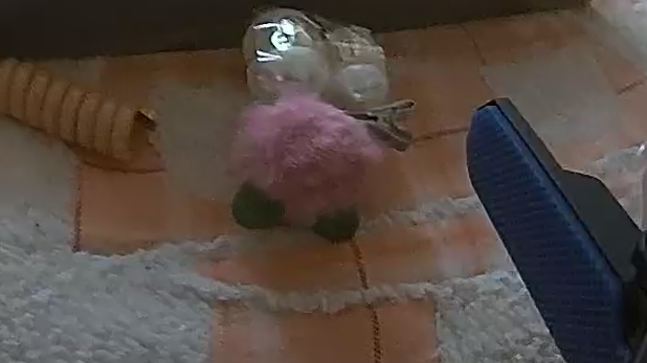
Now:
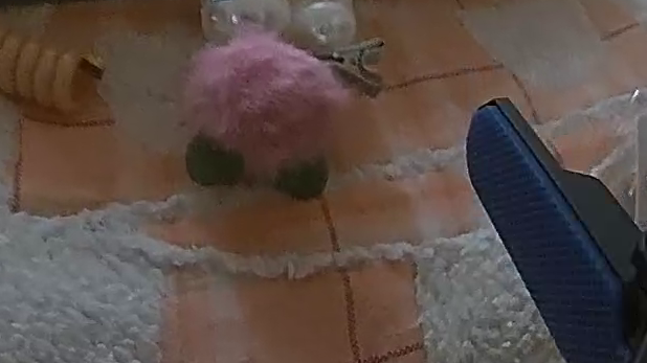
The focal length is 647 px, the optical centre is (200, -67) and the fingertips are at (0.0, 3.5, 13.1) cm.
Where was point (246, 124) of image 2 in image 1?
[290, 177]
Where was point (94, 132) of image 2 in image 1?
[148, 178]
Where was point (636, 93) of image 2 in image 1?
[643, 146]
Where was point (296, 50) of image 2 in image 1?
[335, 110]
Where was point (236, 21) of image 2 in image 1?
[280, 80]
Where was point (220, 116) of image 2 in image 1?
[267, 170]
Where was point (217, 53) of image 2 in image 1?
[264, 112]
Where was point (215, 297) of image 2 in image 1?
[256, 329]
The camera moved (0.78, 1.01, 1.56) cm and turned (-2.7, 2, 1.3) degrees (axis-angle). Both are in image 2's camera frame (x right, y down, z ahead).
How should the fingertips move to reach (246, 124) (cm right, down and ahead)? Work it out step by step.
Match in image 1: (290, 177)
Lens distortion: too large to triangulate
Depth by eye ≈ 13.5 cm
Right of the camera = (x - centre x) * depth / focal length = (246 - 200) * 13.5 / 647 = 1.0 cm
Down from the camera = (y - centre y) * depth / focal length = (124 - (-67)) * 13.5 / 647 = 4.0 cm
From the fingertips = (right, down, depth) - fingertips = (1.0, 4.0, 13.5) - (0.0, 3.5, 13.1) = (1.0, 0.5, 0.4) cm
Between the fingers? yes
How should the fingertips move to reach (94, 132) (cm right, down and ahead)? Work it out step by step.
Match in image 1: (148, 178)
Lens distortion: large, but it mostly cancels out here
Without the rotation = (148, 178) rotated by (2.7, -2, -1.3) degrees = (131, 146)
Shift in x = 131 - 94 = 37 px
Pixels from centre = 131 - 200 = -69 px
Depth = (focal length * move right - pixels from centre * move ahead) / shift = (647 * 0.78 - (-69) * 1.56) / 37 = (504.66 - (-107.64)) / 37 = 612.3 / 37 = 16.5 cm
Right of the camera ≈ -2.8 cm
Down from the camera ≈ 5.3 cm
From the fingertips = (right, down, depth) - fingertips = (-2.8, 5.3, 16.5) - (0.0, 3.5, 13.1) = (-2.8, 1.8, 3.4) cm
Between the fingers? no
